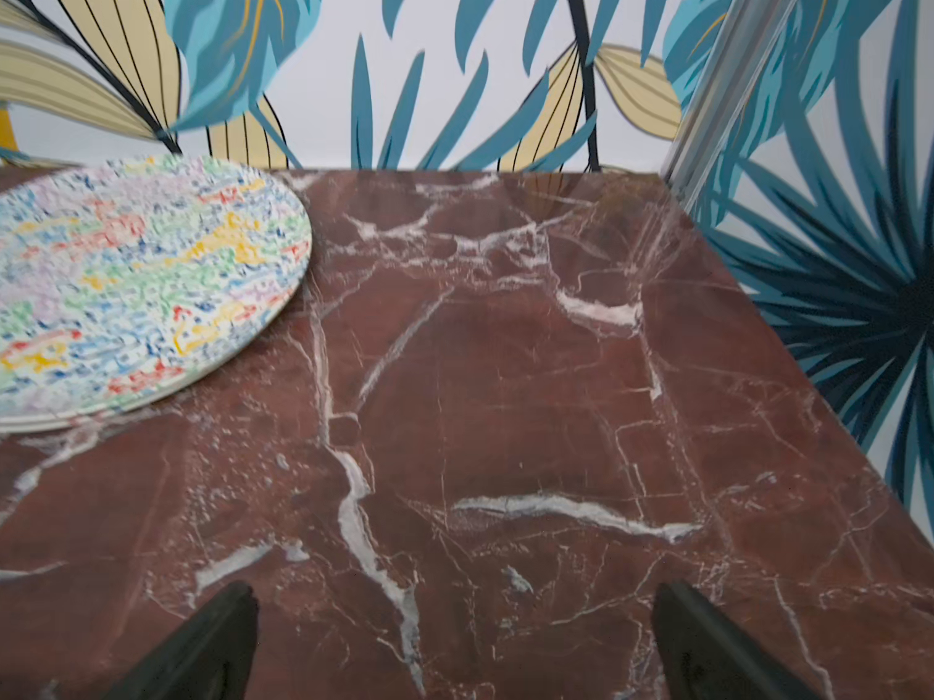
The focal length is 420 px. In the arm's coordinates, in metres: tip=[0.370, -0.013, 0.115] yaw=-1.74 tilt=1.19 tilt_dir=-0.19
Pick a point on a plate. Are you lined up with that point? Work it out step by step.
Plate: pixel (83, 295)
Spot straight below the gripper: (439, 674)
Error right in the picture ≈ -0.249 m
Error up in the picture ≈ 0.192 m
Picture right, in the arm's axes = (cos(yaw), sin(yaw)) = (cos(-1.74), sin(-1.74)) = (-0.168, -0.986)
Picture up, in the arm's axes = (-sin(yaw), cos(yaw)) = (0.986, -0.168)
Move = error right · picture right + error up · picture up = -0.249 · (-0.168, -0.986) + 0.192 · (0.986, -0.168) = (0.231, 0.213) m
Goal = tip + move = (0.370, -0.013) + (0.231, 0.213) = (0.601, 0.200) m
Length of the move = √(0.231² + 0.213²) = 0.314 m
Lined up (within 0.02 m)? 0.314 ≥ 0.02, so no
